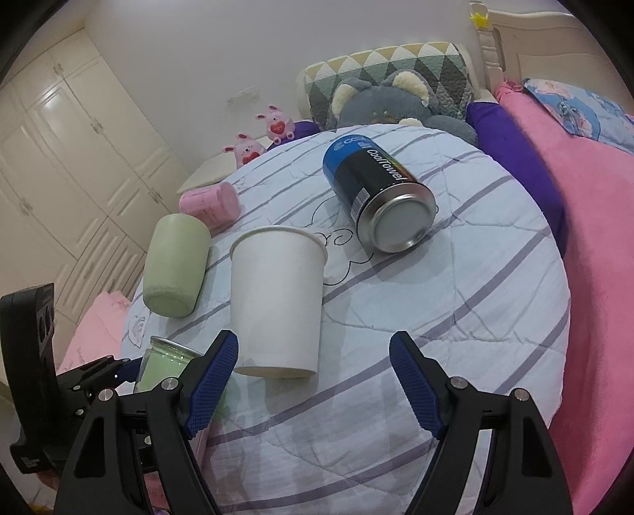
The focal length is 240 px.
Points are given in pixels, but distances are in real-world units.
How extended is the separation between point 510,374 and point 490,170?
0.199 metres

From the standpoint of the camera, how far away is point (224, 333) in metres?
0.106

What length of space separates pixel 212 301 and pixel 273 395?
0.127 m

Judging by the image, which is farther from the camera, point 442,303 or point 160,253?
point 160,253

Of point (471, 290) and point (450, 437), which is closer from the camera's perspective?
point (450, 437)

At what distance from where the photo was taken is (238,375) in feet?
0.576

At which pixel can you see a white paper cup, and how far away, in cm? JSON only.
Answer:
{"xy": [277, 300], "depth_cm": 13.4}

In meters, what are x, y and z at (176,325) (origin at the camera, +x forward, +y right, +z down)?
(0.240, -0.152, 0.061)

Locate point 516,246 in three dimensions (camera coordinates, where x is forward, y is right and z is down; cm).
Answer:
(13.6, 15.4, -1.9)

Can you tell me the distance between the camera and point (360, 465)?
10.4 cm

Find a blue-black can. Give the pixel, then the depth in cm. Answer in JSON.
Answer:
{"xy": [376, 194], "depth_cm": 14.6}

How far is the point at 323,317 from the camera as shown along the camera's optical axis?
17.6 centimetres

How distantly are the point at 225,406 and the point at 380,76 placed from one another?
39.00 inches

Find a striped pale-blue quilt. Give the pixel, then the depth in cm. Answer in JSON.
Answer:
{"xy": [456, 300], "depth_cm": 13.9}

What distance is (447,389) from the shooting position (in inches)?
2.67

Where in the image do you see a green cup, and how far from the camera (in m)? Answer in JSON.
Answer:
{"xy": [176, 265], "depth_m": 0.222}

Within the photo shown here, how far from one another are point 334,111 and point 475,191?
770mm

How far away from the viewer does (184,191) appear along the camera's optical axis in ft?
4.634

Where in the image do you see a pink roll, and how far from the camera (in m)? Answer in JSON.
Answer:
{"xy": [210, 203], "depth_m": 0.285}

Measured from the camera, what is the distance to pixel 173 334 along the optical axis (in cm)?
23.4

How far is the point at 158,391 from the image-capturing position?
0.064 metres

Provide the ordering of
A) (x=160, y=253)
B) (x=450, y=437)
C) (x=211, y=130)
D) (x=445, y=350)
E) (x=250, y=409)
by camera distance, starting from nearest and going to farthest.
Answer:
(x=450, y=437) < (x=445, y=350) < (x=250, y=409) < (x=160, y=253) < (x=211, y=130)
